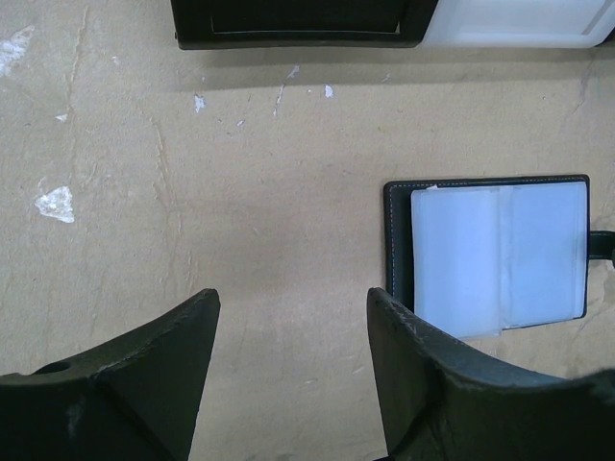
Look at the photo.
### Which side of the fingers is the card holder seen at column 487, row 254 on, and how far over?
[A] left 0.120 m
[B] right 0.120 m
B

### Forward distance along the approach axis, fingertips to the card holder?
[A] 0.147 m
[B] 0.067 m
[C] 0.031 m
B

